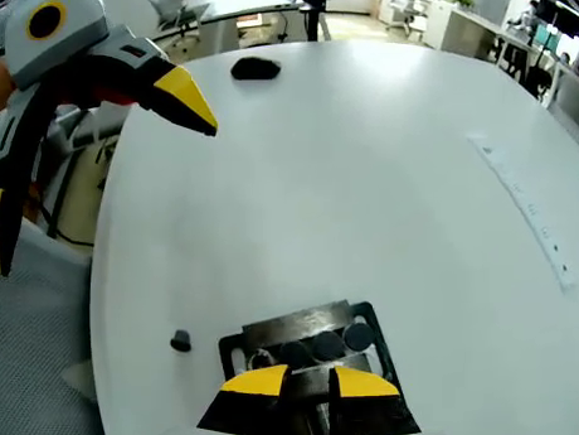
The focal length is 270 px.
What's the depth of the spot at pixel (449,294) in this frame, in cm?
22.6 centimetres.
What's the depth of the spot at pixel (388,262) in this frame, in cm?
24.8 centimetres.
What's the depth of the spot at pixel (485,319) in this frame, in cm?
20.7 centimetres.
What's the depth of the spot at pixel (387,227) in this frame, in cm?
27.2 centimetres.
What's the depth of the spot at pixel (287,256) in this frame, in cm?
25.5 centimetres.
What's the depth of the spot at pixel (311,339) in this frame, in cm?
16.8 centimetres.
